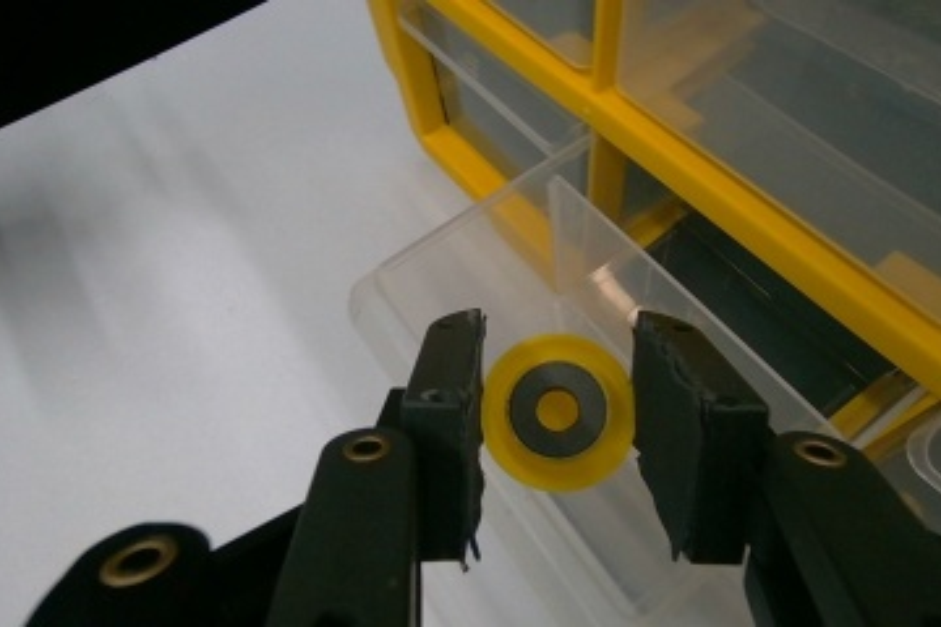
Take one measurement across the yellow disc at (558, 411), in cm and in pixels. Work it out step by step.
Physical span ~ 2.4 cm
Opposite edges: (558, 335), (558, 489)
Span in the image = 489 - 335 = 154 px
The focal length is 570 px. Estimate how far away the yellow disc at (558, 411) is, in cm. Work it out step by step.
Depth = focal length * physical span / span in the image = 570 * 2.4 / 154 = 8.9 cm
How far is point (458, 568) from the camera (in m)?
0.22
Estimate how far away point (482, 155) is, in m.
0.29
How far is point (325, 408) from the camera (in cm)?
26.2
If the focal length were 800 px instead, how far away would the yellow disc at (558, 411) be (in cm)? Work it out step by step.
Depth = focal length * physical span / span in the image = 800 * 2.4 / 154 = 12.5 cm
